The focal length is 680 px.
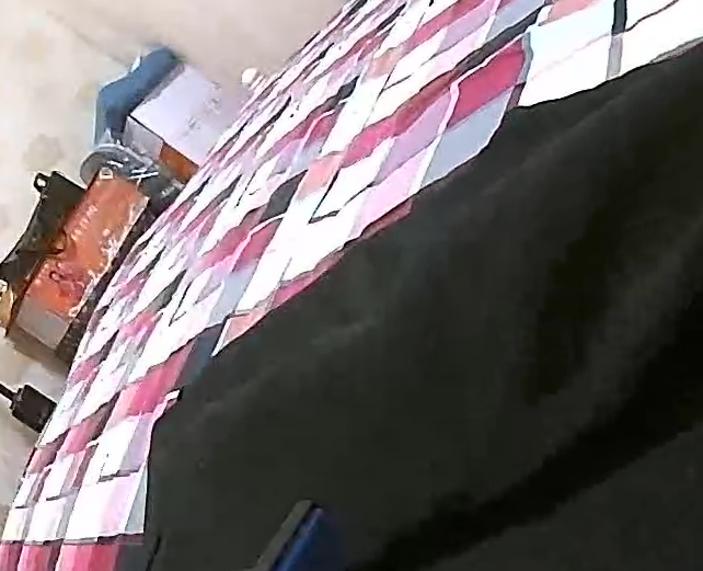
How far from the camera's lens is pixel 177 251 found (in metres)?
0.988

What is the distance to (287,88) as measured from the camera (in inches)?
47.10

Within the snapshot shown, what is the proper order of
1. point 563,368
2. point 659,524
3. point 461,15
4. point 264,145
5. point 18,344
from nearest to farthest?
1. point 659,524
2. point 563,368
3. point 461,15
4. point 264,145
5. point 18,344

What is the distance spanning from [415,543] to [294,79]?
1.143 metres

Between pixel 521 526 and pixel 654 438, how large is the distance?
45 mm

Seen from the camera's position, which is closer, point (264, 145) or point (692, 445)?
point (692, 445)

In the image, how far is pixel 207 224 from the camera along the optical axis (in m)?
0.917

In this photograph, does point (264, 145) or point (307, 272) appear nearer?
point (307, 272)

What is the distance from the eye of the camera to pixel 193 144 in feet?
7.388

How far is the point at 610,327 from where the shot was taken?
171 millimetres

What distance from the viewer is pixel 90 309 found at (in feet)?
6.595

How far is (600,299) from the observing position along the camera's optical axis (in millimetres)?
175

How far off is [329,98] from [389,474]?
0.649 meters

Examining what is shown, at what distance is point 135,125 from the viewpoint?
220.9 cm

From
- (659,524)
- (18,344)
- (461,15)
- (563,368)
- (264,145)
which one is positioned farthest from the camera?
(18,344)

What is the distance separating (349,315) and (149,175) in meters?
2.116

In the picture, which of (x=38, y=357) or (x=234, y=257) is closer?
(x=234, y=257)

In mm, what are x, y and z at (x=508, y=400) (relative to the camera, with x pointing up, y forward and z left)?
(-33, 187, -44)

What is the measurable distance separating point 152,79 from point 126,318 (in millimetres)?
1463

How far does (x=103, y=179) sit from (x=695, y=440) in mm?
2295

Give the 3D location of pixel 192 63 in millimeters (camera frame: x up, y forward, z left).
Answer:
(774, 2265, 596)

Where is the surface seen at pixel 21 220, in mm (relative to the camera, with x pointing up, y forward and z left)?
(247, 2276, 1240)

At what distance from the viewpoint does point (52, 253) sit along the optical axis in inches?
79.37
